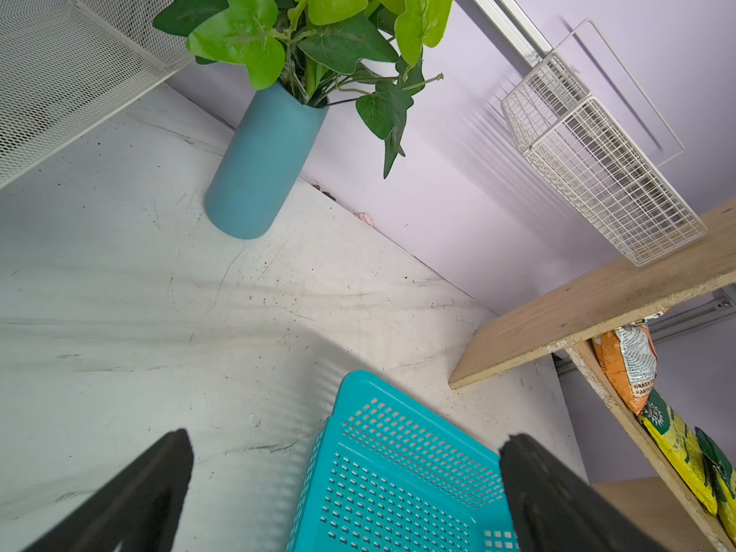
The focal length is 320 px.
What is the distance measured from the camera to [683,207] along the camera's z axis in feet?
1.349

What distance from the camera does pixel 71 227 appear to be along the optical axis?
333 millimetres

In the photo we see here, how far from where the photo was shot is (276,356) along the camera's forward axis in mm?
416

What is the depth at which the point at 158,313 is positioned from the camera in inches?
13.76

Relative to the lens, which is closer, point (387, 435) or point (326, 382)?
point (387, 435)

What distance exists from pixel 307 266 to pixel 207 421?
0.253 m

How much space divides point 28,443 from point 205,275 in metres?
0.211

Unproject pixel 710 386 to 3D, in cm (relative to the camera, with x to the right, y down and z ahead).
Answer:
(70.5, 21.3, 71.6)

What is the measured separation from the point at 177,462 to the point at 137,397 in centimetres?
28.5

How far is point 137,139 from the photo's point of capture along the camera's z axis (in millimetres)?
433

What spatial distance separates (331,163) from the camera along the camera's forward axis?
600 millimetres

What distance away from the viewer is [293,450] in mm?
375

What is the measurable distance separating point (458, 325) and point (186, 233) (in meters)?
0.546

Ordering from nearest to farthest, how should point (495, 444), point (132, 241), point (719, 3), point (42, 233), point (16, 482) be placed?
point (16, 482)
point (42, 233)
point (132, 241)
point (719, 3)
point (495, 444)

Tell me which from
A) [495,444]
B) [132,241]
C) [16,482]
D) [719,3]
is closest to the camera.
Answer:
[16,482]

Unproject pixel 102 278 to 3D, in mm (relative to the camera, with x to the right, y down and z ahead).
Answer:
(-282, 2, 331)

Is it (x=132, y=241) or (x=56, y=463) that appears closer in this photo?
(x=56, y=463)

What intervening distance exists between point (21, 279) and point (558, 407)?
38.97 inches

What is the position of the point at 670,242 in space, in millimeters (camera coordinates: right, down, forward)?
(404, -43, 456)

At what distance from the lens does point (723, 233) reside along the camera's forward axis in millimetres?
415

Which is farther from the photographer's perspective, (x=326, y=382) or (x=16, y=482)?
(x=326, y=382)

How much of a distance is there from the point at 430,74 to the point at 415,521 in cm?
58.1

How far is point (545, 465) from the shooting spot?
0.085m
